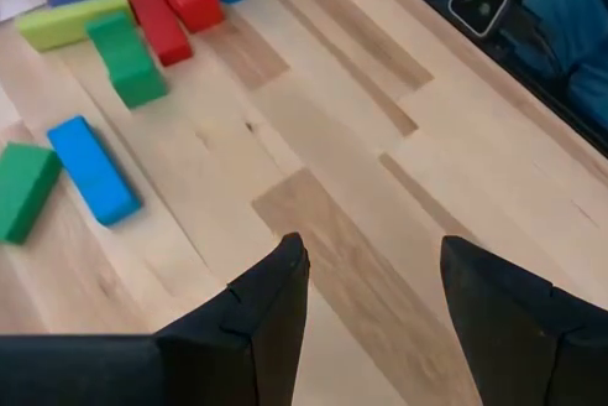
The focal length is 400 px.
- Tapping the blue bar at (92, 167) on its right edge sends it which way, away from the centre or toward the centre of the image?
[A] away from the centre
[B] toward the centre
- A
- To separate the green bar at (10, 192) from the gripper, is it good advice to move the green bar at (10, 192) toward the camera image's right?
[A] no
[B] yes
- A
